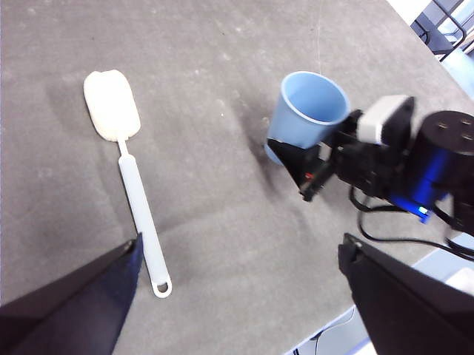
In the camera on the hand, the cup at (303, 118) is how much up or down from the gripper center line in mm? Roughly is fine. Spell it out.
Answer:
up three millimetres
Looking at the image, is the cup at (303, 118) situated on the gripper's left or right?
Answer:
right
fingers to the brush handle at (140, 215) how far
[mm] Roughly is fine. Spell it out.
Answer:
two hundred sixty-one millimetres
